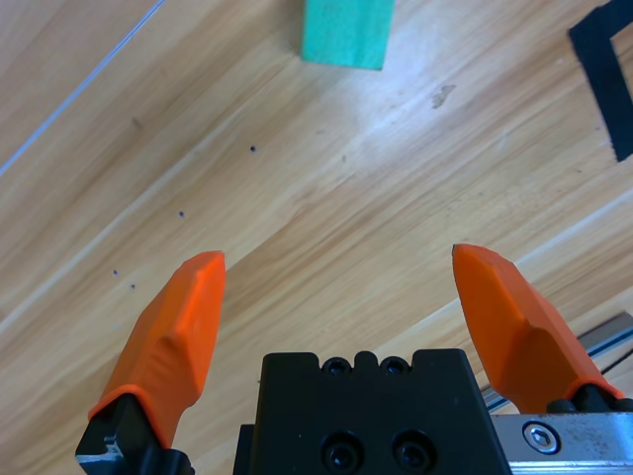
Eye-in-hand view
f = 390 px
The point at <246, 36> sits 21.6 centimetres from the camera.
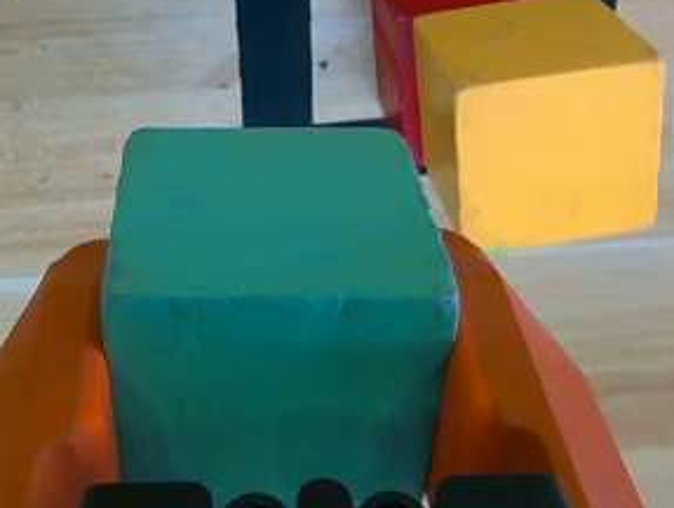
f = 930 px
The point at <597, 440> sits 10.1 centimetres from the camera.
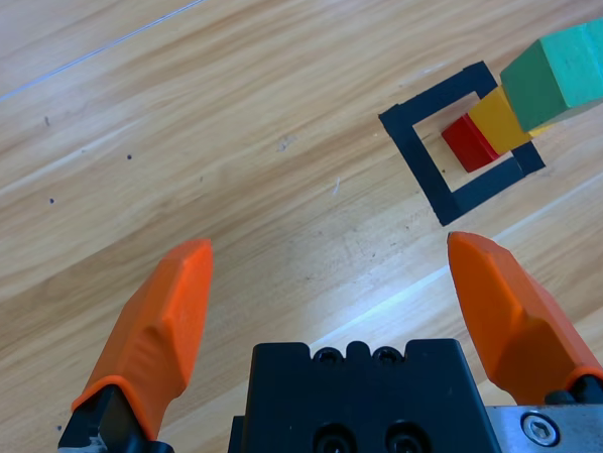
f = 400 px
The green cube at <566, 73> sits 20.1 centimetres from the camera.
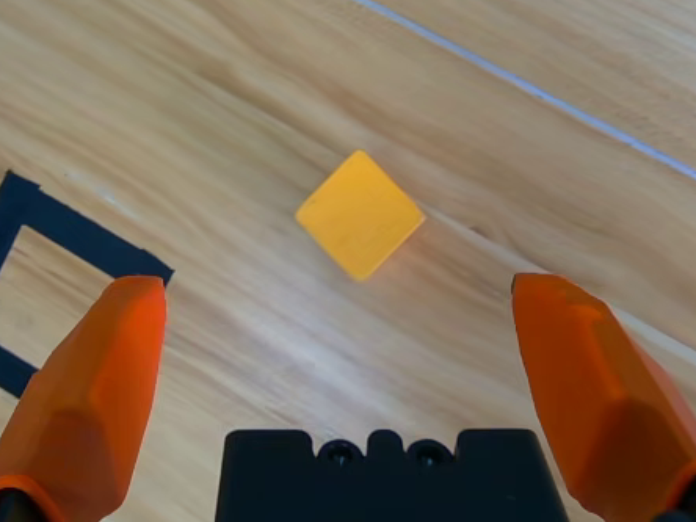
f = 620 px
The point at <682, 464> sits 9.5 centimetres from the camera.
